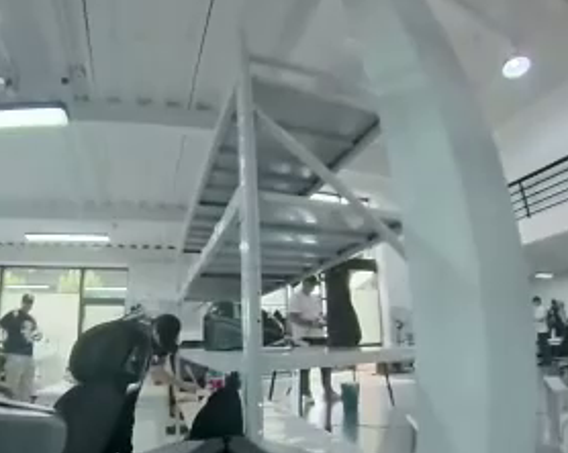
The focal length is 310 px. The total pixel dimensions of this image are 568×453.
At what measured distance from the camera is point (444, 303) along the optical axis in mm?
709

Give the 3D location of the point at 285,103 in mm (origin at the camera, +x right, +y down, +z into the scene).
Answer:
(10, -424, 1061)

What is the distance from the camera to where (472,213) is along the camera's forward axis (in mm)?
698

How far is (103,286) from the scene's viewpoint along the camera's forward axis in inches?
169.47

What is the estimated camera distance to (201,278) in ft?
5.16

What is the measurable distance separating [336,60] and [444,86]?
1.42 m

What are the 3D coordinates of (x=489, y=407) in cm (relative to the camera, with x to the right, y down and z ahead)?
(45.7, 35.9, 54.6)

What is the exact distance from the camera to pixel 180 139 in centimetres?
267.8

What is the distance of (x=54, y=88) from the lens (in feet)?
5.96

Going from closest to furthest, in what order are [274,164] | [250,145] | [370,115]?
[250,145], [370,115], [274,164]

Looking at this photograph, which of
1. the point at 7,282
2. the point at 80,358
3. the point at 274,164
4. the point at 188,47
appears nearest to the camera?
the point at 80,358

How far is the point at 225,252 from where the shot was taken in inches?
47.12

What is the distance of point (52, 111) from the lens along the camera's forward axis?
1.61 metres

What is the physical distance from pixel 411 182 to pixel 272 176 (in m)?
0.77

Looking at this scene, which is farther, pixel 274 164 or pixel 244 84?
pixel 274 164

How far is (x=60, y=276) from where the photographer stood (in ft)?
13.52

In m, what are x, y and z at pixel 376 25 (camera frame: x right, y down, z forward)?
(0.336, -0.702, 1.021)

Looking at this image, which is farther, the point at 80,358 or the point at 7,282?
the point at 7,282

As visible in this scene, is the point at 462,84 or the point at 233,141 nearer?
the point at 462,84

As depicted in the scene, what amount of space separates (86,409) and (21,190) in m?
3.62

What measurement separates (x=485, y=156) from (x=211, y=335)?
1.28 metres

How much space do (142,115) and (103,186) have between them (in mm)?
1461

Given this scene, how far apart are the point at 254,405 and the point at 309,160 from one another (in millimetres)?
647
